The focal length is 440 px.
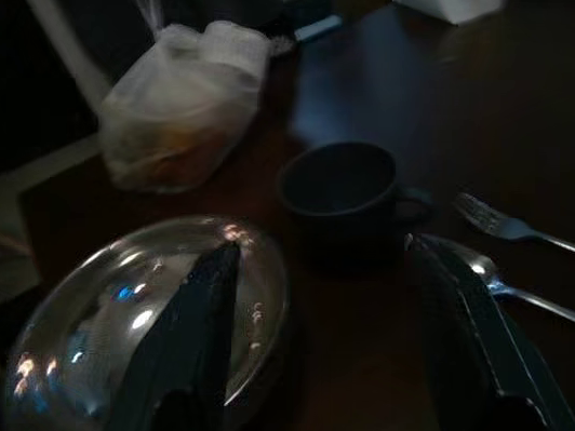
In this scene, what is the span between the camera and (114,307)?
1.003 feet

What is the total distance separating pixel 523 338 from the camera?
0.243ft

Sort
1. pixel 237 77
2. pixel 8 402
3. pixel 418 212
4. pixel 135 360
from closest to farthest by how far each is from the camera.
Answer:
pixel 135 360, pixel 8 402, pixel 418 212, pixel 237 77

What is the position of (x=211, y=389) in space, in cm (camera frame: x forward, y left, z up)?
(7.6, 1.3, -2.9)

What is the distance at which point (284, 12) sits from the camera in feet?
2.423

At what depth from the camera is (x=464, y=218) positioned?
357 millimetres

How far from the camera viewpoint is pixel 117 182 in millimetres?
520

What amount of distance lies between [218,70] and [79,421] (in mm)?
381

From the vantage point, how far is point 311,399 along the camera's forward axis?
27.0cm

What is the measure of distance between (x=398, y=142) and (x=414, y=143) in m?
0.017

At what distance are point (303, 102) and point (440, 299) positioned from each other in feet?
1.787

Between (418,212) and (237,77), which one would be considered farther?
(237,77)

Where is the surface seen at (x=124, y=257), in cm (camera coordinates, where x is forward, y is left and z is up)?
(32.5, 11.8, -3.0)

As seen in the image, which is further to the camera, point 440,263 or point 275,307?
point 275,307

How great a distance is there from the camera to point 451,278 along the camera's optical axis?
0.087 m

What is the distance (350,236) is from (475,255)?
89mm

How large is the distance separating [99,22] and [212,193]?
0.326m

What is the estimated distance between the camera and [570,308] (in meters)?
0.276

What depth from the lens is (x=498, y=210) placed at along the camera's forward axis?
355mm

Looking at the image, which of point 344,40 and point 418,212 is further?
point 344,40

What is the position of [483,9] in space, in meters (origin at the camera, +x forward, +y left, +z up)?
(0.683, -0.307, 0.323)

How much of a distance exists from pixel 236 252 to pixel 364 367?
0.201 m

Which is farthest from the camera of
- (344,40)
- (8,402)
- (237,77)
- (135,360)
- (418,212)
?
(344,40)
